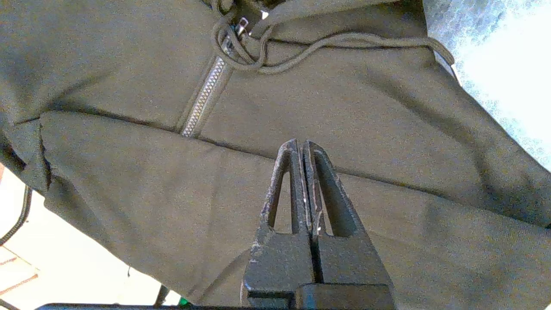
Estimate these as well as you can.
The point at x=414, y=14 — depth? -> I'd estimate 0.198 meters.
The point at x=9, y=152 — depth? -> I'd estimate 0.321 meters.
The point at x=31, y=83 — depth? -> I'd estimate 0.283 meters.
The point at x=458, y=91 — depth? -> I'd estimate 0.192 meters.
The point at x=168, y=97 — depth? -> I'd estimate 0.253 meters.
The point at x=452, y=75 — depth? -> I'd estimate 0.200 meters.
